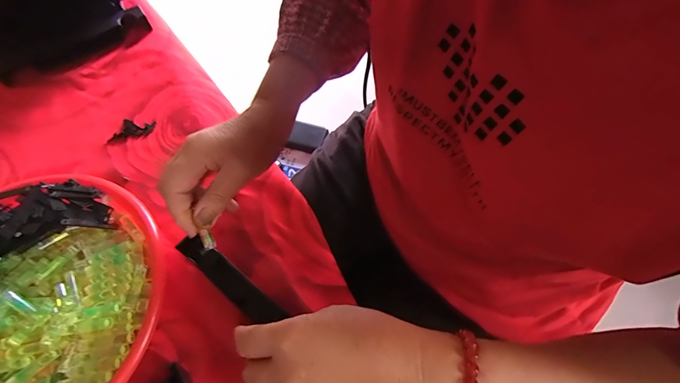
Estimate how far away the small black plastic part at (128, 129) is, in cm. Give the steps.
Edge pixels: (108, 139), (153, 130)
True span ≈ 5.4 cm
Span in the image = √((153 - 108)² + (139 - 130)²) = 46 px
Focal length ≈ 350 px
Distance = focal length × true span / span in the image = 350 × 5.4 / 46 = 41.1 cm
